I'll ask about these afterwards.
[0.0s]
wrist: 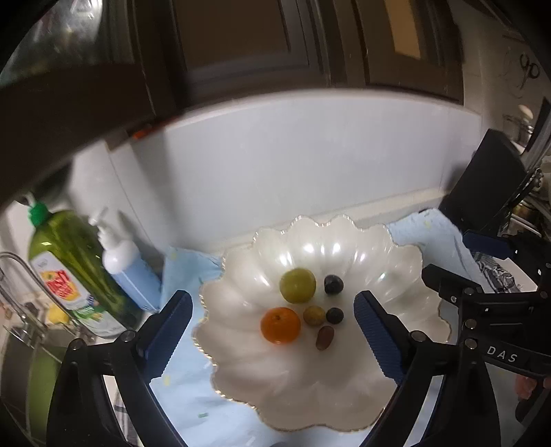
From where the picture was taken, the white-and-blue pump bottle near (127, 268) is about twenty-four centimetres away.
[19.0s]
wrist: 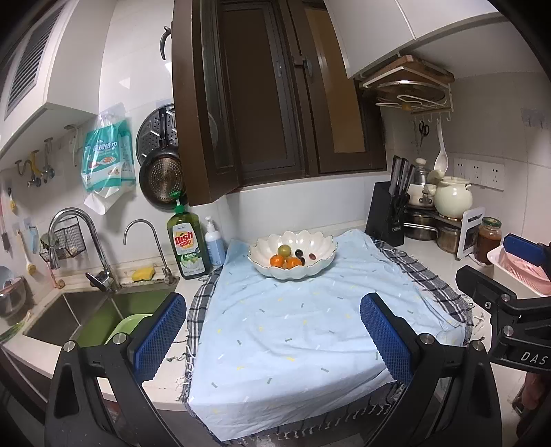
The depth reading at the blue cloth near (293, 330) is forty-one centimetres.
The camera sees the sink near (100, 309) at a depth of fifty-six centimetres.
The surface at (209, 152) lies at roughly forty-six centimetres from the camera.
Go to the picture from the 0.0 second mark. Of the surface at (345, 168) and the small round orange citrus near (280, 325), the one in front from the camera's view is the small round orange citrus near (280, 325).
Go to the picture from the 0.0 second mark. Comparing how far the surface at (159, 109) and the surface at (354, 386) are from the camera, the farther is the surface at (159, 109).
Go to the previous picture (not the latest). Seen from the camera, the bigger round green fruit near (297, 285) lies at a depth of twenty-five centimetres.
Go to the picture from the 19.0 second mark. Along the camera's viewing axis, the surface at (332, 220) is eighty-three centimetres out.
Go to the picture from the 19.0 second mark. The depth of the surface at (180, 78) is thirty-six centimetres.
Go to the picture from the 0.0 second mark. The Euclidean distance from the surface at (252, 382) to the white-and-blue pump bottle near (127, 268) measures twenty-one centimetres.
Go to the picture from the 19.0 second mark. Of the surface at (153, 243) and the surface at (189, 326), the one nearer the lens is the surface at (189, 326).
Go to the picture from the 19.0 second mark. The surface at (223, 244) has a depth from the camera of seventy-eight centimetres.
